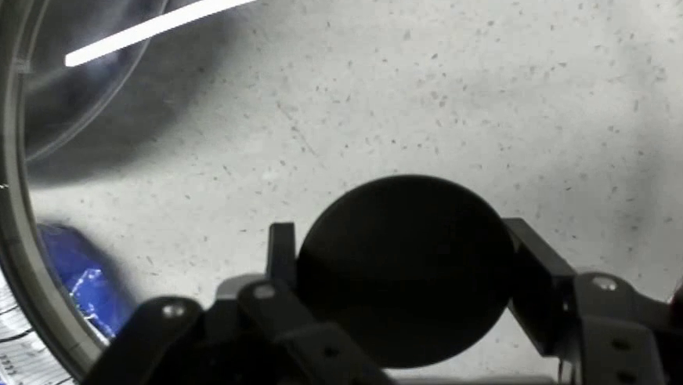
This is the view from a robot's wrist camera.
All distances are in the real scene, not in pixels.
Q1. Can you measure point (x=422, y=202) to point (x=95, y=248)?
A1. 0.226 m.

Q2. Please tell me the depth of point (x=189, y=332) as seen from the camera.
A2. 0.107 m.

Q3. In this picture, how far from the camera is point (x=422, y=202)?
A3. 0.149 m.

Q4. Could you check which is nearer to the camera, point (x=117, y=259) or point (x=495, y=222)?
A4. Point (x=495, y=222).

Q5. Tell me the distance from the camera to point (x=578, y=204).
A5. 0.299 m.

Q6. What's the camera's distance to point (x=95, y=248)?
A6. 0.309 m.

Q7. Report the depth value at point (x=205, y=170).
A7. 0.292 m.

